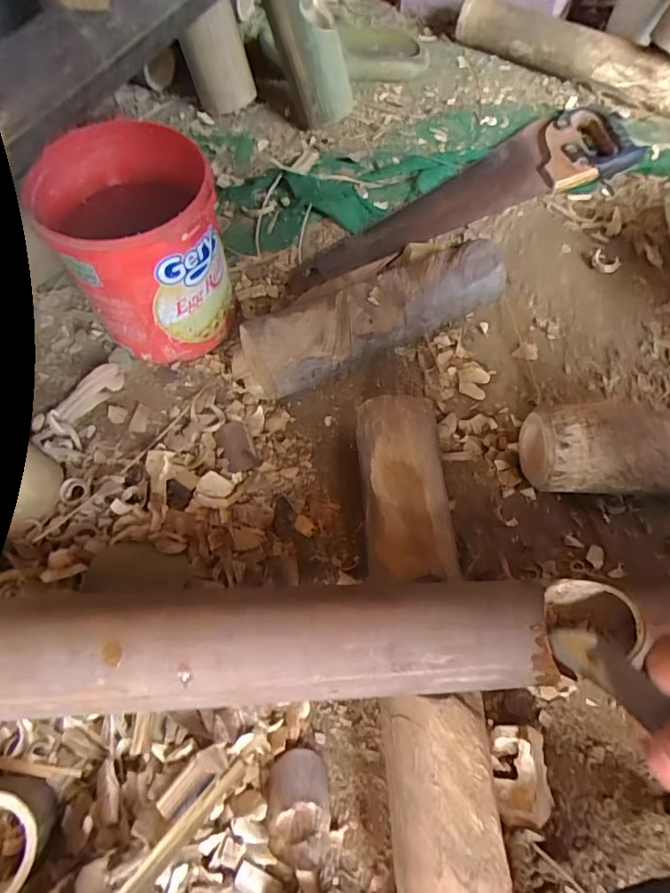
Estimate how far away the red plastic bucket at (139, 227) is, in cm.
46.1
